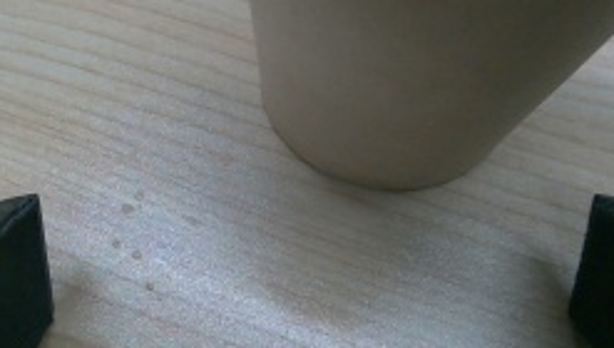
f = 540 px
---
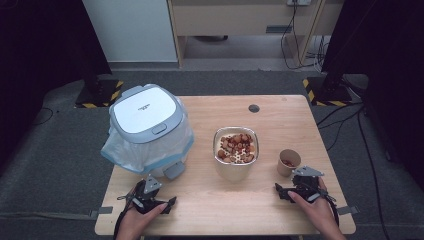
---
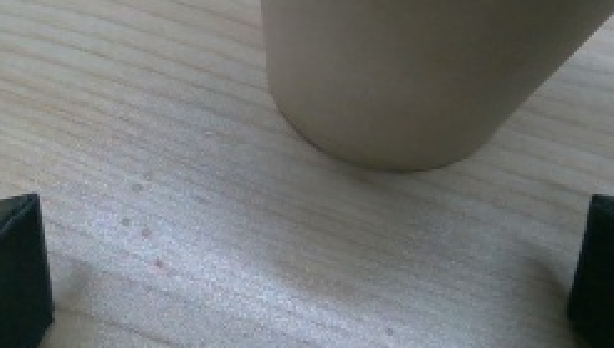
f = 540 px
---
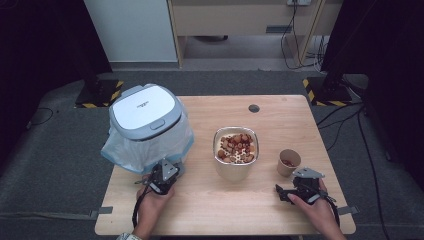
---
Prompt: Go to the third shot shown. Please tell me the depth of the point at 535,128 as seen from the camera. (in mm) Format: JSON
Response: {"answer_mm": 120}

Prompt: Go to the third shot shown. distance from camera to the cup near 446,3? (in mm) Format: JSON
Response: {"answer_mm": 65}

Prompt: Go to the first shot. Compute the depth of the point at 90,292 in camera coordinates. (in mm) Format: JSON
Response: {"answer_mm": 97}

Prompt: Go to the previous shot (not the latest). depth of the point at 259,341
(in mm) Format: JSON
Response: {"answer_mm": 96}

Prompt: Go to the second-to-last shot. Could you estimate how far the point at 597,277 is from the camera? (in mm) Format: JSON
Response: {"answer_mm": 83}

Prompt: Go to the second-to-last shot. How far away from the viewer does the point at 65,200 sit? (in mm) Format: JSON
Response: {"answer_mm": 105}

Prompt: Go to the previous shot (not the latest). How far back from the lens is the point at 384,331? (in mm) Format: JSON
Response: {"answer_mm": 99}

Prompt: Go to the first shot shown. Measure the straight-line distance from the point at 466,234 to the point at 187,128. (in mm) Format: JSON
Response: {"answer_mm": 61}

